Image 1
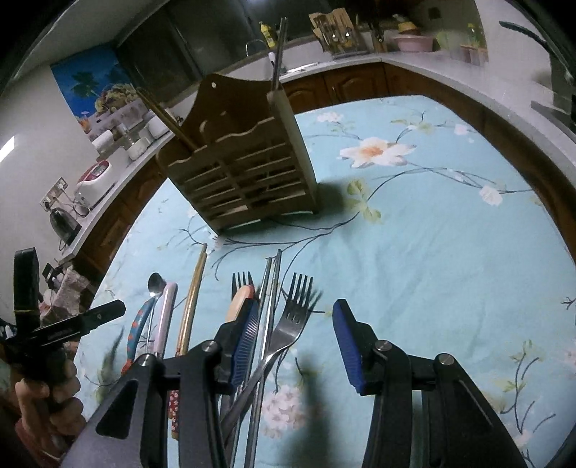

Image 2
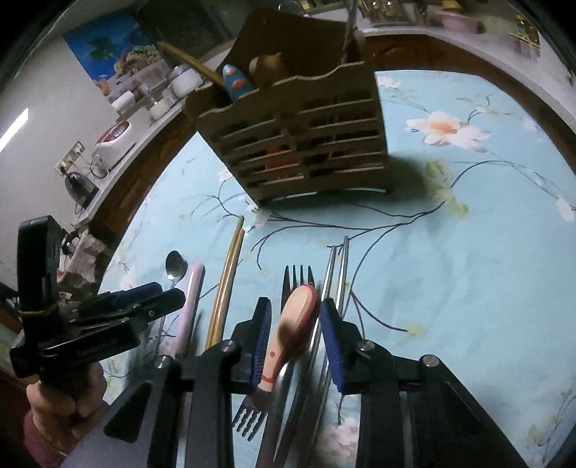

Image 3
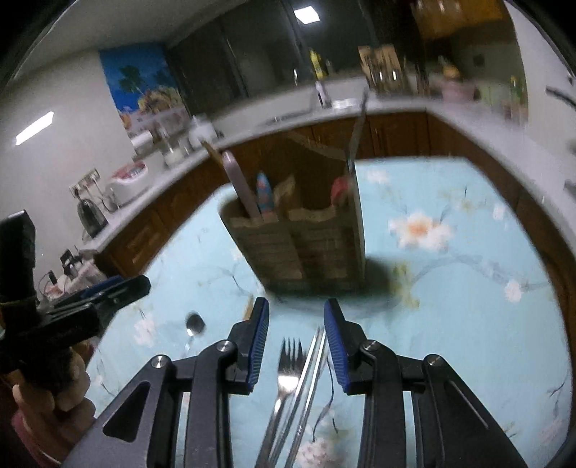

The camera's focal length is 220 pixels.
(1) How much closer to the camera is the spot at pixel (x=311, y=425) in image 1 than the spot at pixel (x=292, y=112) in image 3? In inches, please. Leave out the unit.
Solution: 61
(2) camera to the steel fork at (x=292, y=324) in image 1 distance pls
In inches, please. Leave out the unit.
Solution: 7
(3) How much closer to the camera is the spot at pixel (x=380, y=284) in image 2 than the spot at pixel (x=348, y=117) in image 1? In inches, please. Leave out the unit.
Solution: 10
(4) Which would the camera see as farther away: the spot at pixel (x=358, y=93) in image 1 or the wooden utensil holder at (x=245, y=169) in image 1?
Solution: spot at pixel (x=358, y=93) in image 1
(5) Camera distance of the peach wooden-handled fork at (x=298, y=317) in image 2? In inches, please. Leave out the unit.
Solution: 5
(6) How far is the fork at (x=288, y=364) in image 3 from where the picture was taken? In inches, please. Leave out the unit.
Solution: 9
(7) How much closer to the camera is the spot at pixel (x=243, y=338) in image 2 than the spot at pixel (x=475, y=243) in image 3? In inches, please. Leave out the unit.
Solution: 6
